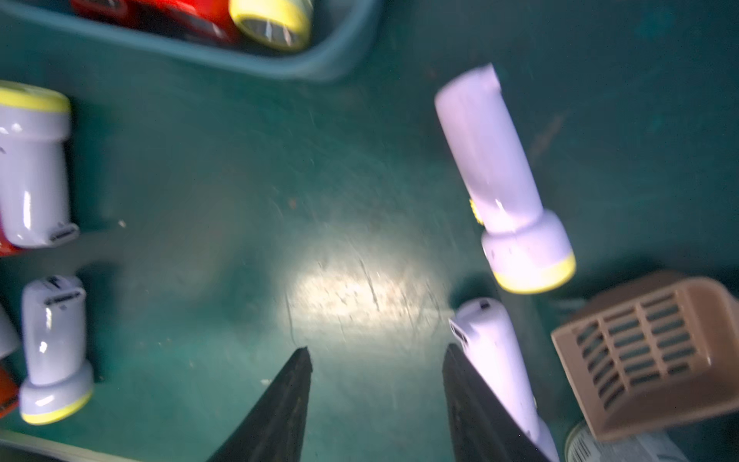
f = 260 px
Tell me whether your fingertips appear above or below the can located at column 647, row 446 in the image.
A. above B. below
A
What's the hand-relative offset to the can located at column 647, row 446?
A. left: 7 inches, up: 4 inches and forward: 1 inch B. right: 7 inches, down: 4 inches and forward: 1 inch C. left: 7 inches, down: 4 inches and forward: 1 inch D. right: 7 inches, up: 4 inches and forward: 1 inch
B
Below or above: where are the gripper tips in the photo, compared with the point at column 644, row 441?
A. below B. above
B
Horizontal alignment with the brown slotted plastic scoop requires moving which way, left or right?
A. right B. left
A
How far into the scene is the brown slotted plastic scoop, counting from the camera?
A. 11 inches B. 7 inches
B
